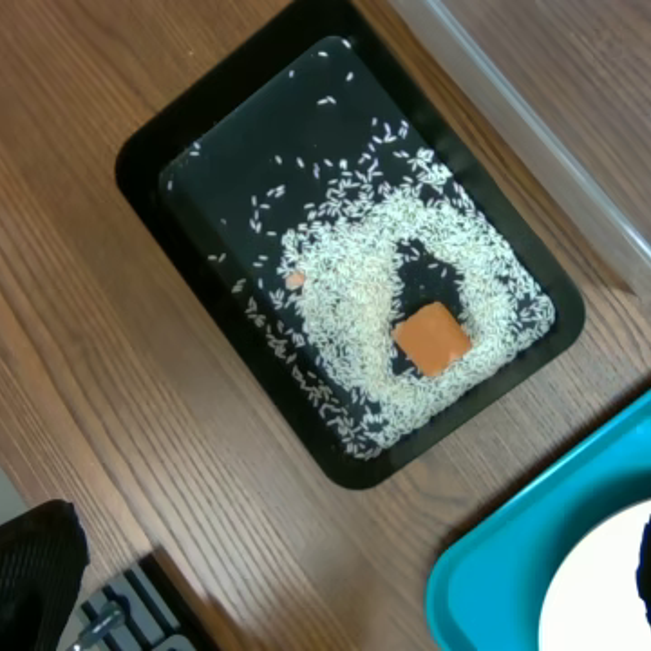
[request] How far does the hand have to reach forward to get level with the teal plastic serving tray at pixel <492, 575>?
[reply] The forward offset of the teal plastic serving tray at pixel <492, 575> from the gripper's fingertips along the tool axis is 203 millimetres.
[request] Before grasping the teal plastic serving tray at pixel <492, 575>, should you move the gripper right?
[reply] Yes
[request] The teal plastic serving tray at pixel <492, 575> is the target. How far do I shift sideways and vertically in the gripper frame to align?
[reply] The in-plane displacement from the gripper axis to the teal plastic serving tray at pixel <492, 575> amounts to 85 millimetres right and 243 millimetres down.
